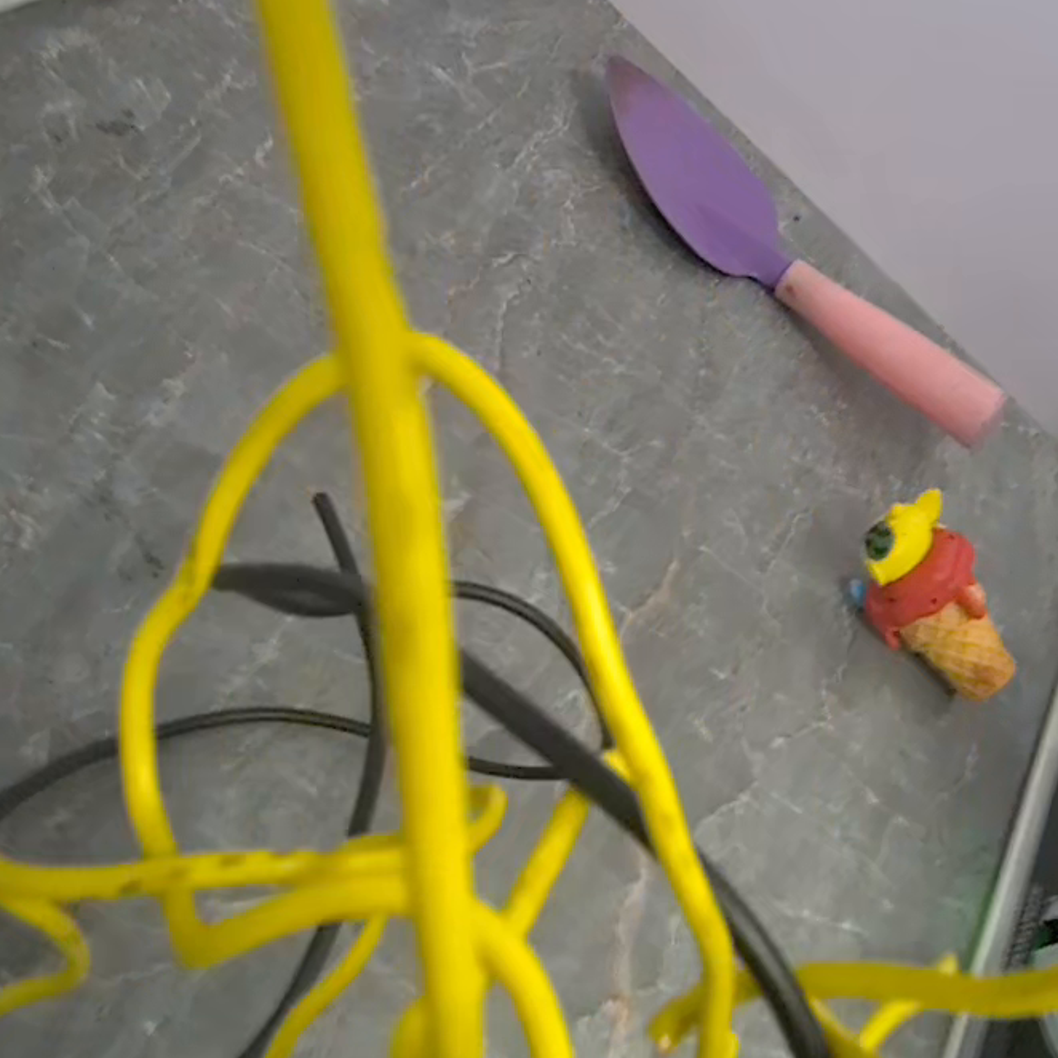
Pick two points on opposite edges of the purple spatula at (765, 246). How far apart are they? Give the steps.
Physical span ≈ 19.3 cm
Endpoints: (613, 107), (977, 440)
Span in pixels = sqrt((977 - 613)^2 + (440 - 107)^2) = 493 px
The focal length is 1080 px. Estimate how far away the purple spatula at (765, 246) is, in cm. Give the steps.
Depth = focal length * physical span / span in pixels = 1080 * 19.3 / 493 = 42.3 cm
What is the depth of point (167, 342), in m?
0.299
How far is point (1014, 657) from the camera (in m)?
0.412
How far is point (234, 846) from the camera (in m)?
0.243
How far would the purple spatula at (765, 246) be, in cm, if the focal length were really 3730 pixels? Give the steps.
Depth = focal length * physical span / span in pixels = 3730 * 19.3 / 493 = 146.0 cm
